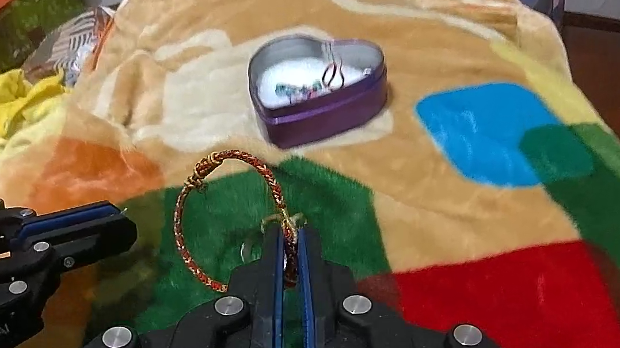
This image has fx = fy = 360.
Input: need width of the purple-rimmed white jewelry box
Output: My estimate is 9.0 centimetres.
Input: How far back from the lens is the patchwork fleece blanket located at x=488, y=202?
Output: 16.0 centimetres.
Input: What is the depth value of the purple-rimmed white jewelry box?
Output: About 21.8 centimetres from the camera.
